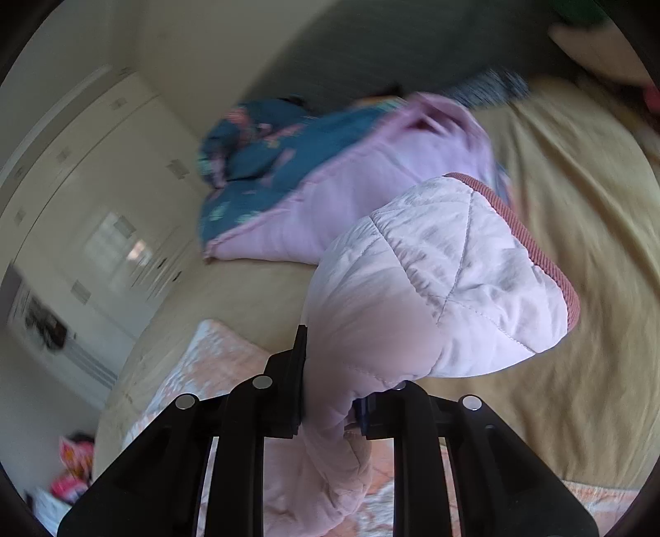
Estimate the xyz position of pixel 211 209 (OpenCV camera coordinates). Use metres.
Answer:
(-0.459, -0.244, 0.904)

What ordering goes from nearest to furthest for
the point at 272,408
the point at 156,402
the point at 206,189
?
1. the point at 272,408
2. the point at 156,402
3. the point at 206,189

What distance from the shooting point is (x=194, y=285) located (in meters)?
1.030

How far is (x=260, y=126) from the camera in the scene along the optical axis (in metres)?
0.959

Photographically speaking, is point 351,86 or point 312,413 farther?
point 351,86

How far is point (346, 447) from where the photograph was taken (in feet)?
0.257

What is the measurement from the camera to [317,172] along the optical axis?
0.407 meters

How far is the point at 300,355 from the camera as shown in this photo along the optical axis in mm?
87

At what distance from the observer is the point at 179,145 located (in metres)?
2.074

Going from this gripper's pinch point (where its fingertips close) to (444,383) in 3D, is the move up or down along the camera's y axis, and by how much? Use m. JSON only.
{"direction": "down", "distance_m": 0.054}

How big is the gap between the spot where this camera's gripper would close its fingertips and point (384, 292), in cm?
6.0

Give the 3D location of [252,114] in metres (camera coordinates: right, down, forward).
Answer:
(-0.332, -0.683, 0.916)

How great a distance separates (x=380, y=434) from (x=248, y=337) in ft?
1.323

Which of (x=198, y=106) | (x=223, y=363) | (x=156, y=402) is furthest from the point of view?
(x=198, y=106)

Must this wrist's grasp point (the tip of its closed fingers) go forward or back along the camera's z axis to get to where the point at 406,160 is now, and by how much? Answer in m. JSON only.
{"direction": "forward", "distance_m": 0.122}

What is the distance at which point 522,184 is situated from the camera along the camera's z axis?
0.239 meters

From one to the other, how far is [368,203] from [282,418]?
262 millimetres

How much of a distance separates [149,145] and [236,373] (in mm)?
2669

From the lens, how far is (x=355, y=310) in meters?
0.081

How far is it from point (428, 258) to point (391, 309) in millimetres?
27

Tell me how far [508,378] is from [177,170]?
110.49 inches

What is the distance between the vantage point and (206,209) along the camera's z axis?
3.222ft

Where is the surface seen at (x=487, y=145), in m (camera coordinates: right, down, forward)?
(0.175, -0.138, 0.213)

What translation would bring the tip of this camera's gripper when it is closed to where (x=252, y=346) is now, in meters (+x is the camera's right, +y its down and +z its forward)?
(-0.126, 0.087, 0.265)

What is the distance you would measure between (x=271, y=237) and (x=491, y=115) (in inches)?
22.30

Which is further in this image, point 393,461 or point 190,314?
point 190,314

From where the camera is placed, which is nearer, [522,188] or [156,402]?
[522,188]
